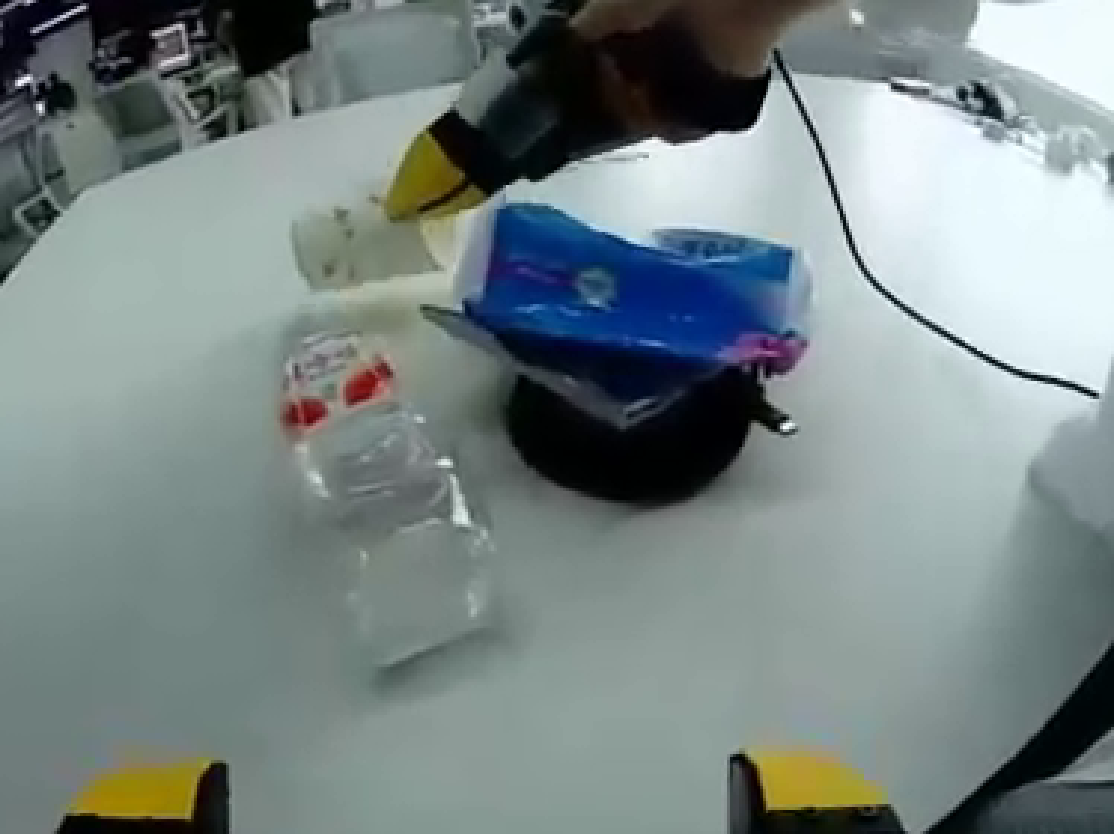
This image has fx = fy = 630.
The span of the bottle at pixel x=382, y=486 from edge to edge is 4.6 centimetres.
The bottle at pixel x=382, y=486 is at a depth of 19.6 centimetres.
